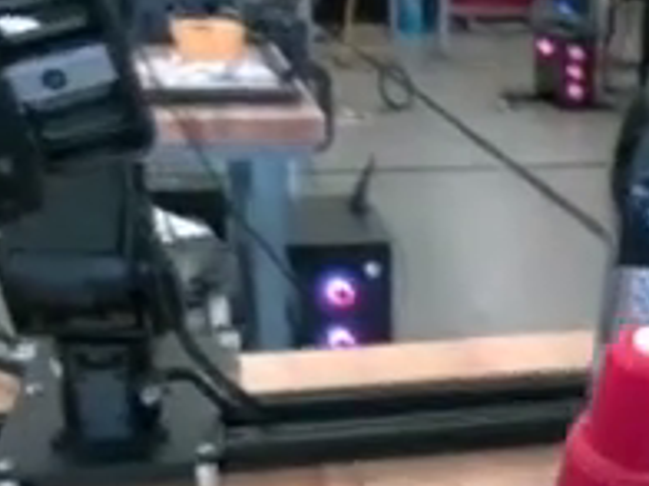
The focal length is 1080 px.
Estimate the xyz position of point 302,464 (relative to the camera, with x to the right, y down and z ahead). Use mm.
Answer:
(-12, 135, 655)

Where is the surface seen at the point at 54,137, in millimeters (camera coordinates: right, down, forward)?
(-70, -27, 308)

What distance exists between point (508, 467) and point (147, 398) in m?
0.22

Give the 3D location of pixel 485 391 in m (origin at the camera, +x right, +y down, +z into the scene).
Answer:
(0.108, 0.100, 0.709)

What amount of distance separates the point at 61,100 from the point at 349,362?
52.9 centimetres

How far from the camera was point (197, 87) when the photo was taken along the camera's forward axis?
2.06m

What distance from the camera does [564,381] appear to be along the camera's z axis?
0.71m

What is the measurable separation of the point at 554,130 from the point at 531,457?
5174 millimetres

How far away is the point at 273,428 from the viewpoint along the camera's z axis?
0.67 meters

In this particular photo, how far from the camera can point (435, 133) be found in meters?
5.50

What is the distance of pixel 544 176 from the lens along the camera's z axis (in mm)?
4864

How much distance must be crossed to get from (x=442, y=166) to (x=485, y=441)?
449.5 cm

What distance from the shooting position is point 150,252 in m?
0.61

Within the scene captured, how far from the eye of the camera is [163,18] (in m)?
2.40

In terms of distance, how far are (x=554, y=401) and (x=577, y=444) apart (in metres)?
0.63

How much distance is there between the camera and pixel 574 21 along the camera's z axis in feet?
19.08

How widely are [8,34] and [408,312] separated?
9.778ft

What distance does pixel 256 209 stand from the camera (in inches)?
80.70
